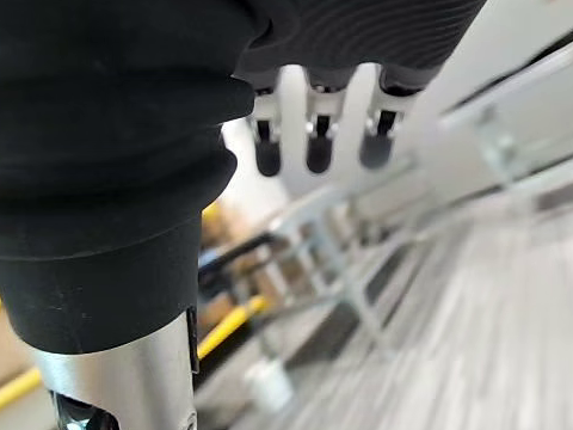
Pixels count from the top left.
- the spot at column 174, row 336 camera distance: 77 millimetres
- foreground pick, the spot at column 41, row 331 vs the spot at column 36, row 31: The spot at column 36, row 31
- the spot at column 176, row 303 distance from the spot at column 41, row 331: 24 millimetres
